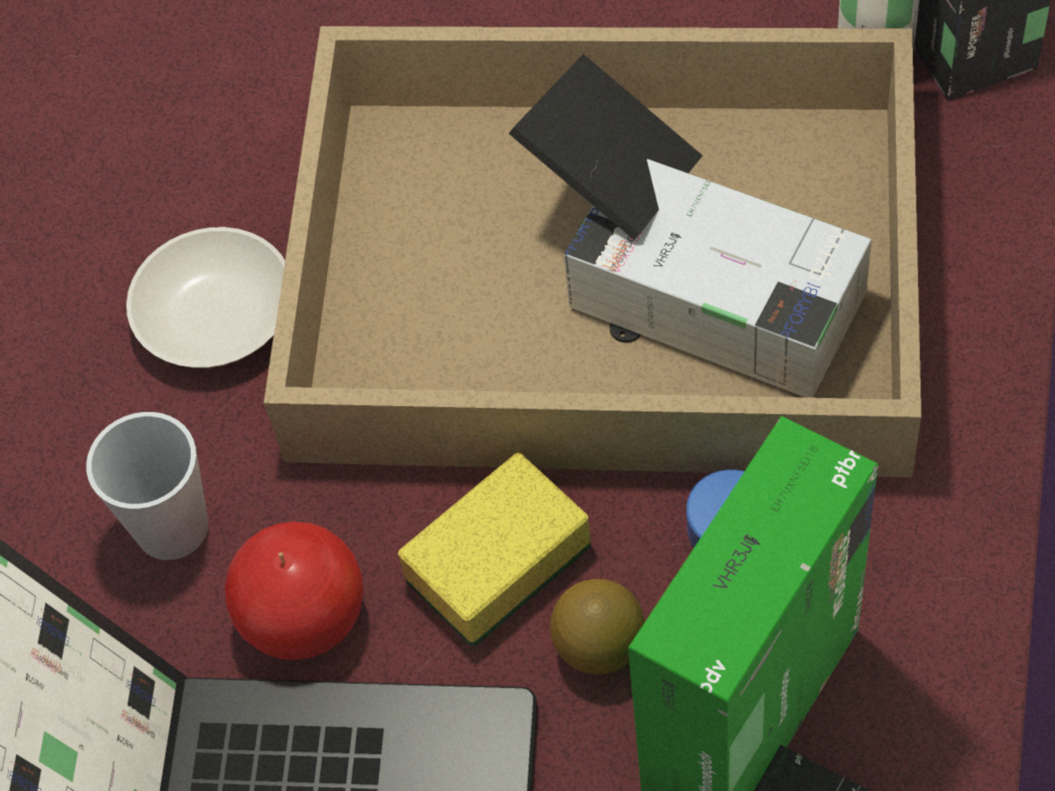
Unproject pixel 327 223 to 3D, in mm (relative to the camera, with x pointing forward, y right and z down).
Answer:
(1503, -135, -116)

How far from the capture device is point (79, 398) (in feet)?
4.835

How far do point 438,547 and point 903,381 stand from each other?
29.9 centimetres

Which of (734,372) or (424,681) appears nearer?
(424,681)

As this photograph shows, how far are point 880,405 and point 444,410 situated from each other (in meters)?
0.264

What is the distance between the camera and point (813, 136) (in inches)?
60.41

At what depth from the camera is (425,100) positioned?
156.9 centimetres

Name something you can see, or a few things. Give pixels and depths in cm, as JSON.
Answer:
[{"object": "cup", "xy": [148, 474], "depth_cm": 140.3}, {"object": "tile", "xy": [603, 143], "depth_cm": 144.1}]

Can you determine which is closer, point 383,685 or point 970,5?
point 383,685

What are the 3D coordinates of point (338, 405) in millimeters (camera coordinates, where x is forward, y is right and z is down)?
(1369, -116, 6)

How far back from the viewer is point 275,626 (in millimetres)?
1309

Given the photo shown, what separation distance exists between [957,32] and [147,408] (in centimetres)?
59.2

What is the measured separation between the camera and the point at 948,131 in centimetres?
153.2

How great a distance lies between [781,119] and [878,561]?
1.131 ft

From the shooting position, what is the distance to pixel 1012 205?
4.909ft

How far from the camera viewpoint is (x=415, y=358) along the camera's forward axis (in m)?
1.466

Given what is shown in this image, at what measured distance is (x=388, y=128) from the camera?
1566 millimetres
